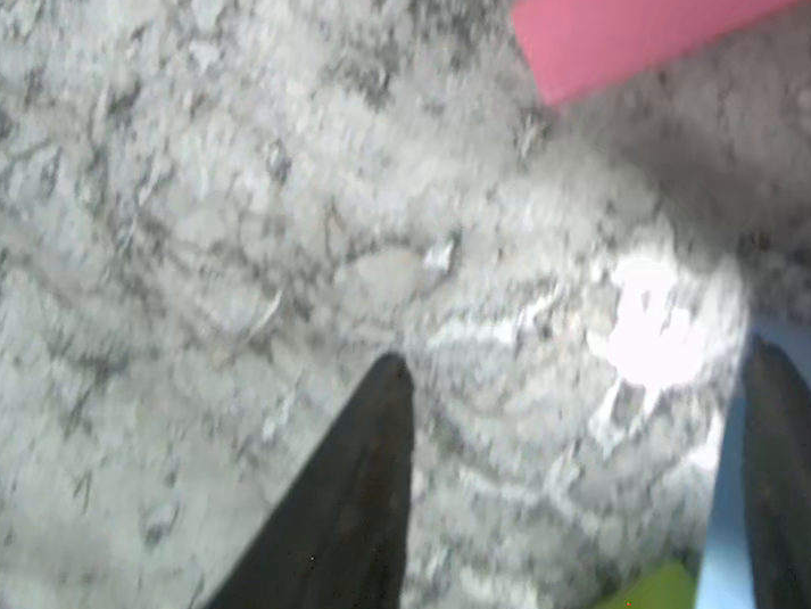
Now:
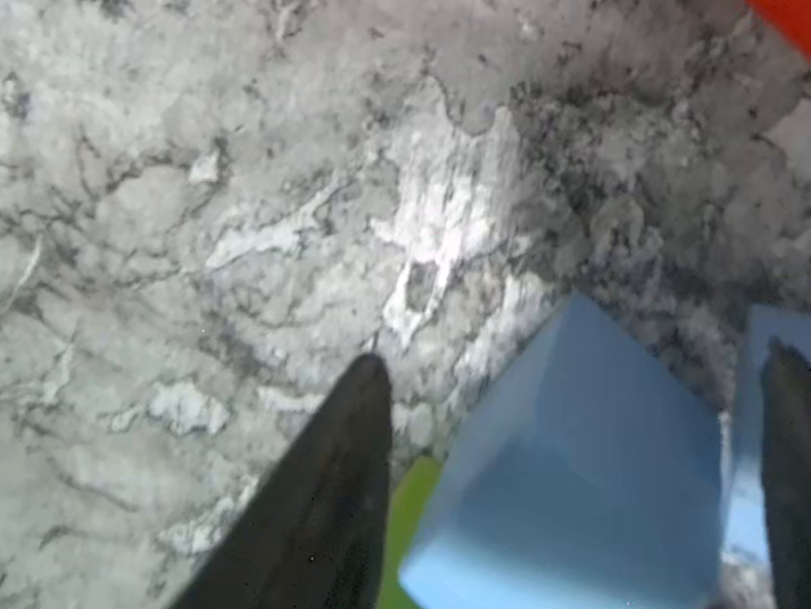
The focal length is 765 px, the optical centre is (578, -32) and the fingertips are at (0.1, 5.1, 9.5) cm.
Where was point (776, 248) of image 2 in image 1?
out of view
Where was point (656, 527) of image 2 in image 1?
out of view
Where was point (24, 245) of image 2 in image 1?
[266, 293]
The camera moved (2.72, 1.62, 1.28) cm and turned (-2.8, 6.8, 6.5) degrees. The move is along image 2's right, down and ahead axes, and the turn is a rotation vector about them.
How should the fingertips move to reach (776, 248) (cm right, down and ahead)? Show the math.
Match in image 1: out of view, so can't triangulate
Depth by eye: about 11.8 cm
Right of the camera: about 3.1 cm
Down from the camera: about 4.0 cm
Offset = (right, down, depth) - fingertips = (3.1, 4.0, 11.8) - (0.1, 5.1, 9.5) = (3.0, -1.1, 2.3) cm
Between the fingers? no
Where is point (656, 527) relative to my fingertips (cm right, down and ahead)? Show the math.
Match in image 1: out of view, so can't triangulate
Depth by eye: about 9.0 cm
Right of the camera: about 0.9 cm
Down from the camera: about 6.2 cm
Offset = (right, down, depth) - fingertips = (0.9, 6.2, 9.0) - (0.1, 5.1, 9.5) = (0.8, 1.1, -0.5) cm
Between the fingers? yes
